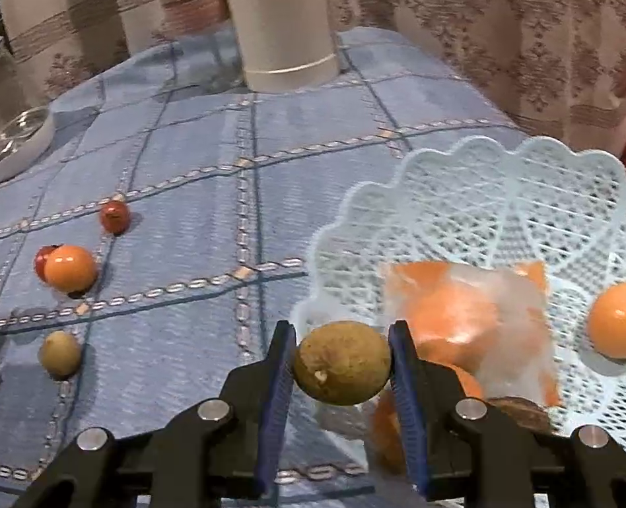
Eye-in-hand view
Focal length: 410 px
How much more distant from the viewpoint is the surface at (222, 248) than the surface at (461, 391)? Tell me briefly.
by 188 mm
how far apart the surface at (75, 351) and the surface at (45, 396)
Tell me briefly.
approx 40 mm
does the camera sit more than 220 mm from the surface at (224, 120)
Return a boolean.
True
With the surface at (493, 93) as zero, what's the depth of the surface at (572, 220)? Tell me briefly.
-525 mm, approximately.
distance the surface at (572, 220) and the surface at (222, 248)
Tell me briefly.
Approximately 228 mm.
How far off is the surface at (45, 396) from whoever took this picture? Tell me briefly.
The surface at (45, 396) sits about 209 mm away.
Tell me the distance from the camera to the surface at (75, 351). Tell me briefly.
I'd say 218 mm.
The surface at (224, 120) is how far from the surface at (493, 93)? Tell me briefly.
About 597 mm.
